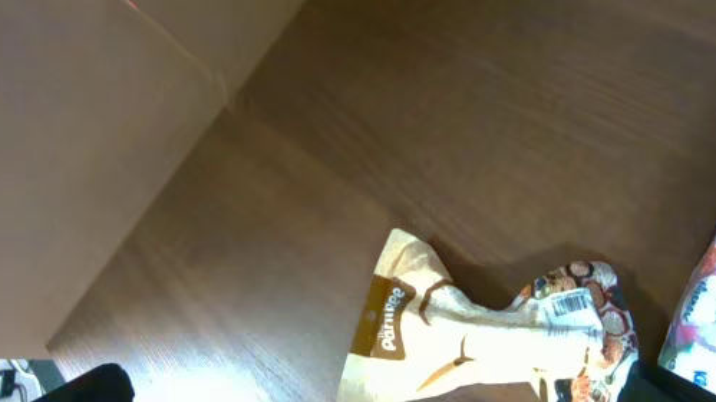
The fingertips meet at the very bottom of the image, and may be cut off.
How far do I need to slide sideways to line up with the snack bag at pixel (436, 345)? Answer: right: 3.3 cm
How far must you still advance to be level with the snack bag at pixel (436, 345)? Answer: 21.1 cm
